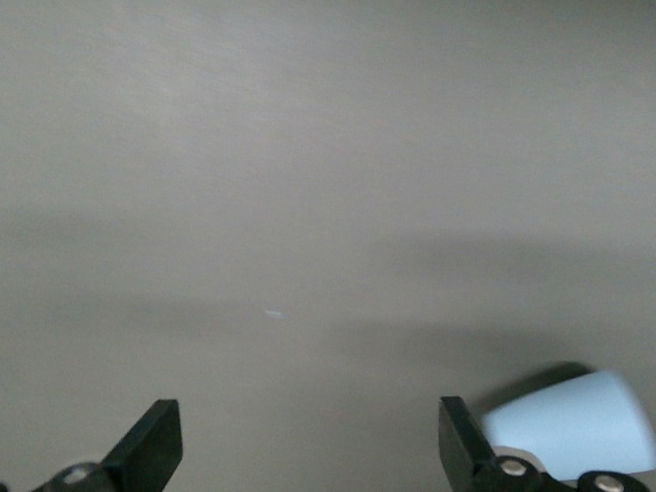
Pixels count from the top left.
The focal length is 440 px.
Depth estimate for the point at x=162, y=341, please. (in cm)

roughly 40.8cm

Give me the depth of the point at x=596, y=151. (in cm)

roughly 33.9cm

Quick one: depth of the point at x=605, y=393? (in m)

roughly 0.323m

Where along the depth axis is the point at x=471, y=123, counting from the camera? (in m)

roughly 0.344m

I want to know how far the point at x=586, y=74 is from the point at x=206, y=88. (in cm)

roughly 29.3cm

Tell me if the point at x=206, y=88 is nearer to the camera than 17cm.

no

